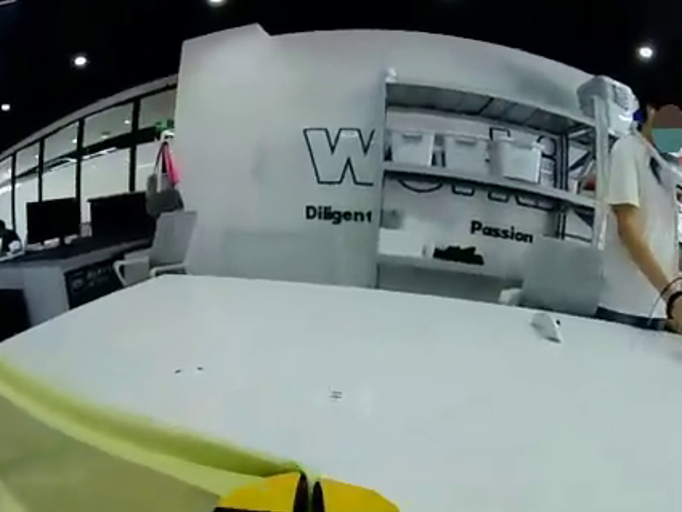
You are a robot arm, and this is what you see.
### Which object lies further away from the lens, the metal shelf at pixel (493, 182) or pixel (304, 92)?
pixel (304, 92)

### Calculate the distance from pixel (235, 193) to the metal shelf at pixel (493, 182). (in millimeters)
1891

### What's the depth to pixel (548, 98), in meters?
2.297

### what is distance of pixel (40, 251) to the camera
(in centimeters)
198.3

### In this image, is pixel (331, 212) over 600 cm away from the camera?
nope

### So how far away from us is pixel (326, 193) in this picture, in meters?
2.630

